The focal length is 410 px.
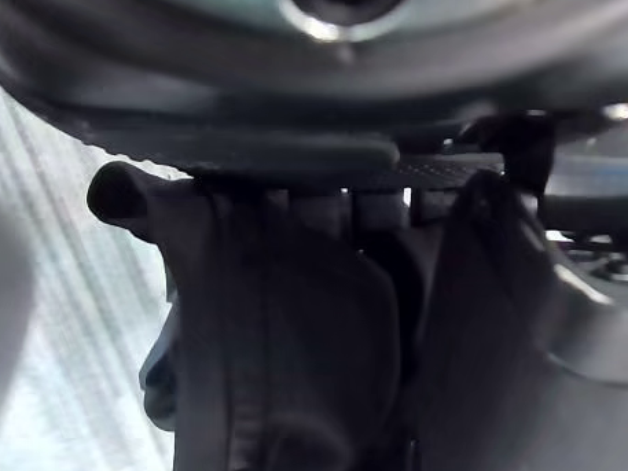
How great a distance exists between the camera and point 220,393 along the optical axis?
70 millimetres

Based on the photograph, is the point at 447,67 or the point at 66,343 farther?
the point at 66,343

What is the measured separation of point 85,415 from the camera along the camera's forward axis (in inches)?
24.47

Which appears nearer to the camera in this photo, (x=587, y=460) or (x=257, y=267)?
(x=587, y=460)

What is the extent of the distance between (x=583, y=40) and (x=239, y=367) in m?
0.066

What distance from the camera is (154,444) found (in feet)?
2.239

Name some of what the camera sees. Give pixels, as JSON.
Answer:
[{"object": "black cloth", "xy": [283, 420]}]

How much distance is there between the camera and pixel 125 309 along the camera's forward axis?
630 millimetres

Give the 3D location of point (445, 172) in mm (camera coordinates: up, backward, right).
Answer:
(12, -75, 25)

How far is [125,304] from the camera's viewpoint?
0.629m

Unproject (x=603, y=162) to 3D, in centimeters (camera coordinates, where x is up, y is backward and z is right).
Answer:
(0.9, -4.8, 3.5)

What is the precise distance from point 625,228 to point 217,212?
0.217ft

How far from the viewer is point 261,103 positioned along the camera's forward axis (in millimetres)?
52

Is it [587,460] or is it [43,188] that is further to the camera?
[43,188]

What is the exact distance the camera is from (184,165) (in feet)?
0.254

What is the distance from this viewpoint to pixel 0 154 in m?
0.534

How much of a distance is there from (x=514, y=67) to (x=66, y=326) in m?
0.675

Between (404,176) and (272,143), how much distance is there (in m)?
0.029
